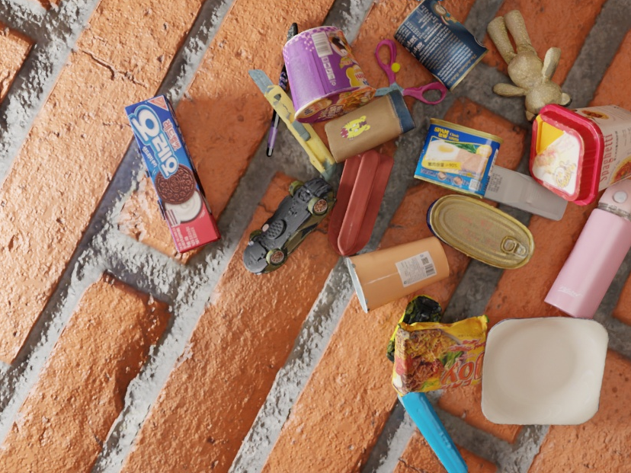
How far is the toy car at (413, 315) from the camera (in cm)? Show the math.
Edges: (385, 354), (440, 306)
Actual span ≈ 9.9 cm
Span in pixels = √((440 − 385)² + (354 − 306)²) = 73 px
Focal length ≈ 700 px
Distance from the camera = focal length × actual span / span in pixels = 700 × 9.9 / 73 = 94.9 cm
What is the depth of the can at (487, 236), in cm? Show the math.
Edges: (430, 206), (532, 256)
Actual span ≈ 15.3 cm
Span in pixels = √((532 − 430)² + (256 − 206)²) = 114 px
Distance from the camera = focal length × actual span / span in pixels = 700 × 15.3 / 114 = 93.9 cm
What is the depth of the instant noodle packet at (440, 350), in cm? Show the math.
Edges: (393, 351), (484, 351)
Actual span ≈ 12.0 cm
Span in pixels = 484 − 393 = 91 px
Distance from the camera = focal length × actual span / span in pixels = 700 × 12.0 / 91 = 92.3 cm
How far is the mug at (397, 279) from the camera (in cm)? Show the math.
Edges: (354, 287), (446, 256)
Actual span ≈ 13.0 cm
Span in pixels = √((446 − 354)² + (287 − 256)²) = 97 px
Distance from the camera = focal length × actual span / span in pixels = 700 × 13.0 / 97 = 93.8 cm
